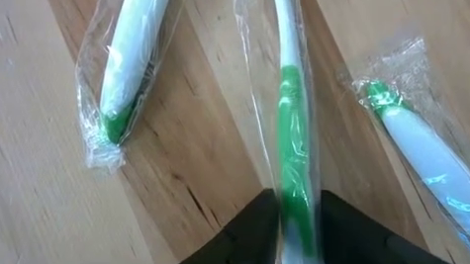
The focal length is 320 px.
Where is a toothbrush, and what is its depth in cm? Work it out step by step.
Pixel: (130, 71)
Opposite edges: (109, 51), (150, 60)
Apparent size = √((150 - 109)² + (60 - 51)²) = 42 px
True size ≈ 1.3 cm
Depth = focal length × true size / apparent size = 320 × 1.3 / 42 = 9.9 cm
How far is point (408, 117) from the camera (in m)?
0.11
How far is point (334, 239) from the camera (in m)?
0.08
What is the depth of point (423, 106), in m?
0.11
